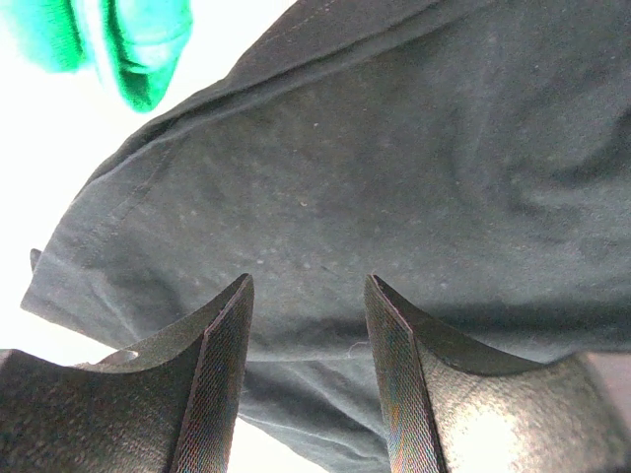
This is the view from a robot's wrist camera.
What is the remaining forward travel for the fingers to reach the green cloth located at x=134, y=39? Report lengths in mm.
31
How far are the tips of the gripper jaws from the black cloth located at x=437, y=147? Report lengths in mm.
71
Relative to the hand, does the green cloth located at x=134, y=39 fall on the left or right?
left
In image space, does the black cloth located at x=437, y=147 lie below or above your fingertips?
above
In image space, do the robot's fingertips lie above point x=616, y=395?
yes
